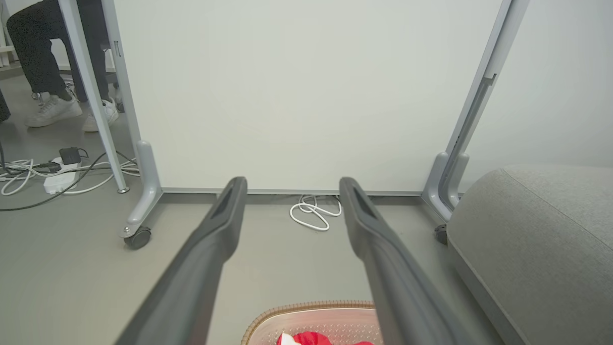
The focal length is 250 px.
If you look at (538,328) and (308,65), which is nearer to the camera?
(538,328)

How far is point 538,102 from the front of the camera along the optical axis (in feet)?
2.494

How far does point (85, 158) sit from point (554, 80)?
1794 millimetres

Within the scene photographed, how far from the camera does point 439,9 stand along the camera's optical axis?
23.93 inches

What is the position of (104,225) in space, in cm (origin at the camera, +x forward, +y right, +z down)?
(73.1, -61.8, 16.2)

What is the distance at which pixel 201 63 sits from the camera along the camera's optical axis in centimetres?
61.6

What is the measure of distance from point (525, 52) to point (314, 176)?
70.6cm

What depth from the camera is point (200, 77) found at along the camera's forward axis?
24.94 inches

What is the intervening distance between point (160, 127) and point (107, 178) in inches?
18.62

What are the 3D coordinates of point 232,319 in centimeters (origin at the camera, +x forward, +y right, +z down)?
(53.9, -16.3, 32.3)

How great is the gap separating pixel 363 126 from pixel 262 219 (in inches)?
17.40

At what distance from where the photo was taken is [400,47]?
64.5 centimetres

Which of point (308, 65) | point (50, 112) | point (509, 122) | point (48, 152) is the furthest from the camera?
point (50, 112)

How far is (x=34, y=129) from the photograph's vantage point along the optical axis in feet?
4.286

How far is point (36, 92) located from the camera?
1284mm

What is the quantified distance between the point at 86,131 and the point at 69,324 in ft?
4.065

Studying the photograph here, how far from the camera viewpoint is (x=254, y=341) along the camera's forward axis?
0.387 metres

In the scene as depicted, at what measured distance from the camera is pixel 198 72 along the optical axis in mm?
627

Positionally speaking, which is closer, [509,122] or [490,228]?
[490,228]

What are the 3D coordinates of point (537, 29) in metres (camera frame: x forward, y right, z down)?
(0.646, 0.632, -0.393)

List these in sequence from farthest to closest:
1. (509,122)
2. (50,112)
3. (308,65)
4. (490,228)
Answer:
(50,112), (509,122), (308,65), (490,228)

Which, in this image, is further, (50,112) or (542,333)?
(50,112)

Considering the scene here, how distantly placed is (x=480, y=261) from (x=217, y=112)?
0.742 meters
